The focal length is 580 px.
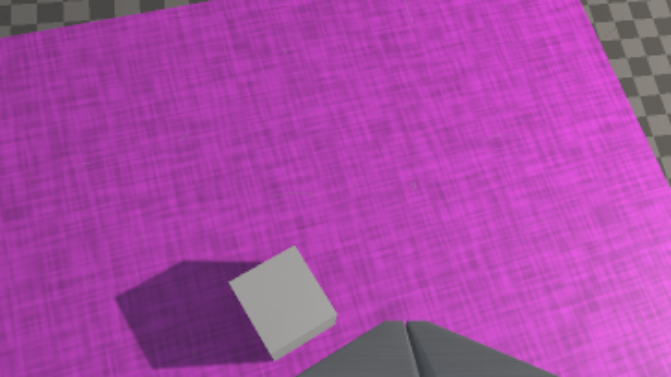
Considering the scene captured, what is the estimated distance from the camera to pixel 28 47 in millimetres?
309

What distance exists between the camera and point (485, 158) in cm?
29.5

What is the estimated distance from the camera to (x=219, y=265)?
26.9 centimetres

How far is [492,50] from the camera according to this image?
320mm

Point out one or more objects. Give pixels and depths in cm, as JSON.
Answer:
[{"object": "block", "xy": [283, 302], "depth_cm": 23.7}]

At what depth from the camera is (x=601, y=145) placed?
0.301 metres

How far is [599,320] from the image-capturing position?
0.264 meters

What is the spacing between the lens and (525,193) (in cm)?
28.9

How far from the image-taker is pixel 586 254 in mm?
277
